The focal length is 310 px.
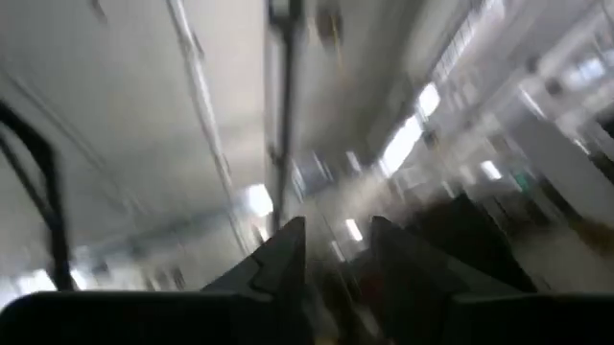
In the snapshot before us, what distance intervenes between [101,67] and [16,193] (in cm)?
92.1

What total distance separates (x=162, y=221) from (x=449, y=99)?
8.232 ft

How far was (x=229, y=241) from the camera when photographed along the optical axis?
9.453 feet

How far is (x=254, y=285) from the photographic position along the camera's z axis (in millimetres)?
60

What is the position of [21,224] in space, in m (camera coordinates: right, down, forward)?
(-1.720, 0.306, 1.853)

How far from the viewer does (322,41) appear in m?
1.78

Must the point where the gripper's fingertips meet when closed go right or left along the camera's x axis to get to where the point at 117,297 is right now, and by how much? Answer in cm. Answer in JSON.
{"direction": "left", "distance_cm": 3.2}

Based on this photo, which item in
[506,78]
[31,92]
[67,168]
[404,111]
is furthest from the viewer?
[404,111]

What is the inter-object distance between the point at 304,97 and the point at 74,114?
1.28 m

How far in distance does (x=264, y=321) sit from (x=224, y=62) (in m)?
1.73

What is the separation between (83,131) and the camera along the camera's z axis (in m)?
1.62

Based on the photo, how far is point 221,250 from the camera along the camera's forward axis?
2.84 m

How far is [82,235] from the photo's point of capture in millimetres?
2304

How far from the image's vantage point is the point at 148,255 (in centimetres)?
278.3

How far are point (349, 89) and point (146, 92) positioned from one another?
50.58 inches

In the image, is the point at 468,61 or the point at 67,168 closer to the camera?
the point at 67,168

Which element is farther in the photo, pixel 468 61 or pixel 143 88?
pixel 468 61

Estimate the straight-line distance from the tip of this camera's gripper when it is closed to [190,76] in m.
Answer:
1.69

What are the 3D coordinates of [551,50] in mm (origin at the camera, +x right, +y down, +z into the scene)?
(1582, -804, 2007)

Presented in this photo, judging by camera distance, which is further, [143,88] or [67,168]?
[67,168]

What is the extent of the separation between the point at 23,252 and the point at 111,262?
0.77 m

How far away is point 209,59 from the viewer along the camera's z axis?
1.57m

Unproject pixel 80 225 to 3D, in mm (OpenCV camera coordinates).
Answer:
(-1627, 371, 2203)

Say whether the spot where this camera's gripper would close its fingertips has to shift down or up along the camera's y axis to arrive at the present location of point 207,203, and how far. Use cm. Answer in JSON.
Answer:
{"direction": "down", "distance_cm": 23.2}

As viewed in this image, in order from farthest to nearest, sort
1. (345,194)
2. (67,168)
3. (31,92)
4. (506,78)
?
(345,194)
(506,78)
(67,168)
(31,92)

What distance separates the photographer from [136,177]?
2.05 metres

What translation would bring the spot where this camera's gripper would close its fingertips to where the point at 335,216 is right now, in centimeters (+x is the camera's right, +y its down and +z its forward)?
(25.0, 38.6, 287.8)
